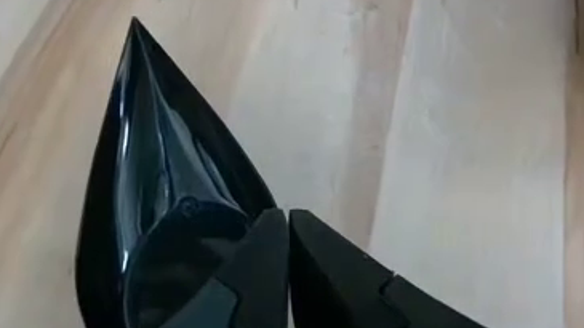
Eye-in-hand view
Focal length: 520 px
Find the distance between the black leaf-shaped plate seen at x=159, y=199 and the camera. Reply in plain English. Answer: Depth: 12.4 cm.
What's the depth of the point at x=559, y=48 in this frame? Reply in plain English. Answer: Roughly 15.1 cm.
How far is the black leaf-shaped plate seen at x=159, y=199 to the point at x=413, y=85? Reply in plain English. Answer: 7.7 cm
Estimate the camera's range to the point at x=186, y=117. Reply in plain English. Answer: 13.1 cm or so.
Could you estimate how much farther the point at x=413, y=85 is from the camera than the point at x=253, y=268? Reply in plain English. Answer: Around 7.2 cm deeper.
